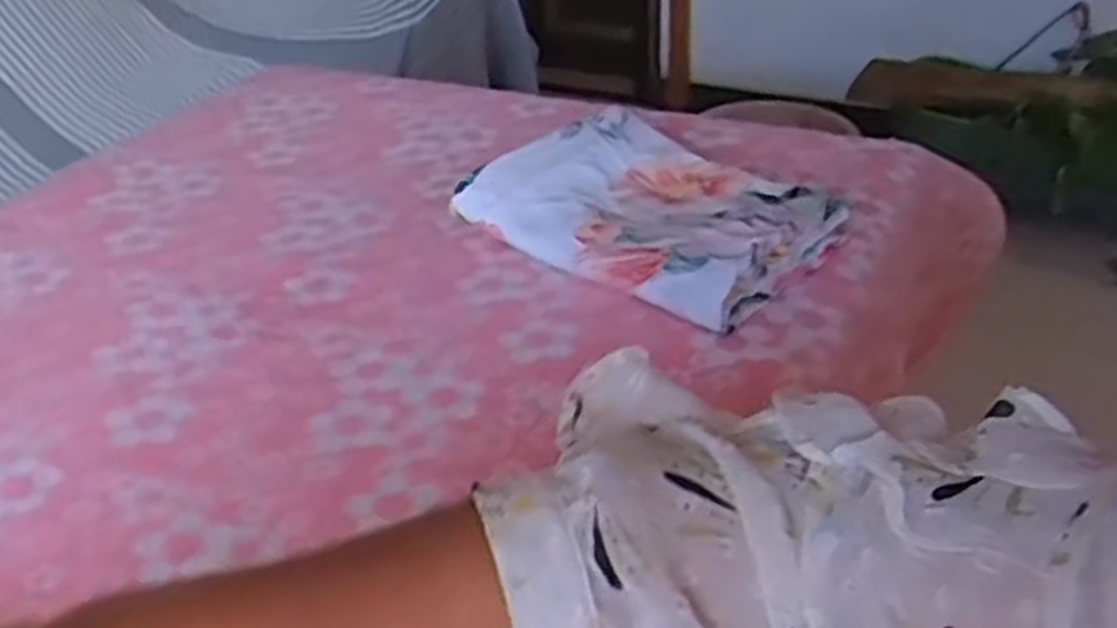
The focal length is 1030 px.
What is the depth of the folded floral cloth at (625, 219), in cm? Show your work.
Endpoints: (451, 199), (849, 217)
Real span: about 25.9 cm
Span in pixels = sqrt((849 - 451)^2 + (217 - 199)^2) = 398 px
Depth = focal length * real span / span in pixels = 1030 * 25.9 / 398 = 67.0 cm
